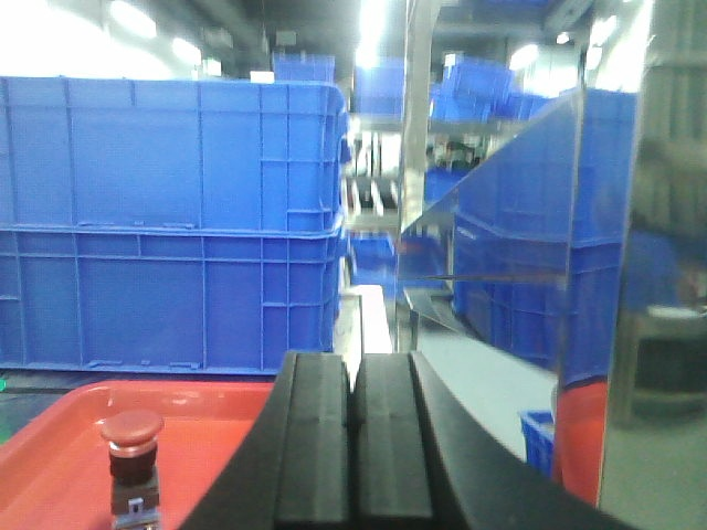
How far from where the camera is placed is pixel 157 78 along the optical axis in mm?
557

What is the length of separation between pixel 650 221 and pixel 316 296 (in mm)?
423

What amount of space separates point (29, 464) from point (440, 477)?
450 mm

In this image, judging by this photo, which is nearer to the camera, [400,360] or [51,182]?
[400,360]

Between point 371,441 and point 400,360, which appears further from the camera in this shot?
point 400,360

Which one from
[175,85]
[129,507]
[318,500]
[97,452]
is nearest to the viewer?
[318,500]

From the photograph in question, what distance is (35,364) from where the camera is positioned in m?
0.62

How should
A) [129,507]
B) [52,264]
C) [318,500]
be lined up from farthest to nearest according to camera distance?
1. [52,264]
2. [129,507]
3. [318,500]

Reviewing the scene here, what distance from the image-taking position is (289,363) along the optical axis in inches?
4.18

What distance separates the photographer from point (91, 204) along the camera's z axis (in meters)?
0.59

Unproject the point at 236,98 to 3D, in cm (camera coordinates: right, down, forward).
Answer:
(-12.3, -15.5, 56.9)

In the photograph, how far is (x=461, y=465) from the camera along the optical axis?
7.4cm

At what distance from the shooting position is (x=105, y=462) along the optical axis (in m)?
0.44

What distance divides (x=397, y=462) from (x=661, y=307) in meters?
0.19

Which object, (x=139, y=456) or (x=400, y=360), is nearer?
(x=400, y=360)

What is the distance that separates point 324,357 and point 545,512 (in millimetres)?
52

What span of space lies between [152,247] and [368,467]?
0.57 metres

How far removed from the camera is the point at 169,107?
573 millimetres

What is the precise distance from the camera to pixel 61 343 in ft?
2.03

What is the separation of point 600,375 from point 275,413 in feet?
0.67

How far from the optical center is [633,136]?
21.9 centimetres

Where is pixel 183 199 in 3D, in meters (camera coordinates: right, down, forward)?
(-0.185, -0.053, 0.591)

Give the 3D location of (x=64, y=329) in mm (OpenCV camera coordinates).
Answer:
(-324, 91, 615)
